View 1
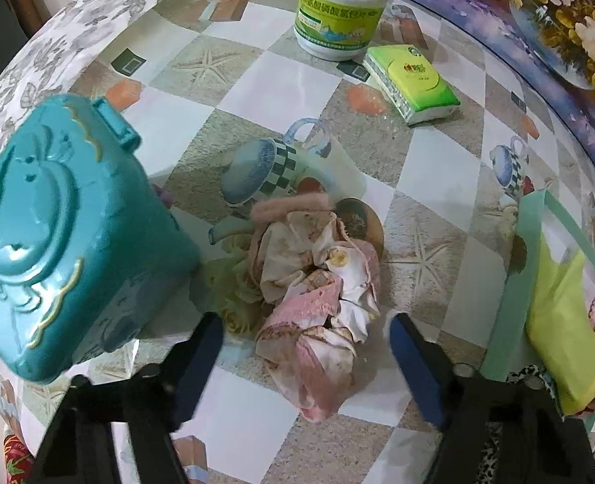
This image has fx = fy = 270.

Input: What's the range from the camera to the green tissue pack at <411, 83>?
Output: 144 mm
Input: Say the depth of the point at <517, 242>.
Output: 151 mm
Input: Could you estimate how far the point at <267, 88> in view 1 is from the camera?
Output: 157 mm
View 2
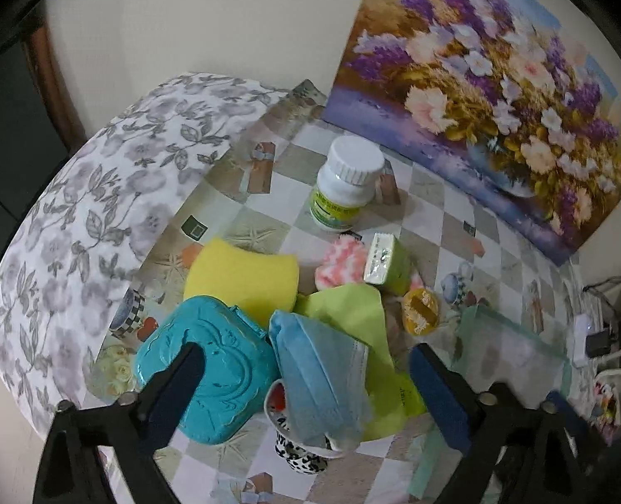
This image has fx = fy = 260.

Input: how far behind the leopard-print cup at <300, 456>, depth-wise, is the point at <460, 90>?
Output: 131 mm
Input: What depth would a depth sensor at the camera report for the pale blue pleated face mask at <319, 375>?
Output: 126 mm
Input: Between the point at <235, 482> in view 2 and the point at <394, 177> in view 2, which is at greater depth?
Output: The point at <394, 177> in view 2
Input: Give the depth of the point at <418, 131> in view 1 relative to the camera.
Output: 165 mm
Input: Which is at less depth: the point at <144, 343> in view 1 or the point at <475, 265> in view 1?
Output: The point at <144, 343> in view 1
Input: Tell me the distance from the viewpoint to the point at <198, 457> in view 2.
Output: 160 mm
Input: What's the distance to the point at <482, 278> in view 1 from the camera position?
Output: 150 mm
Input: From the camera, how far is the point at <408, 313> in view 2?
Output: 241 mm
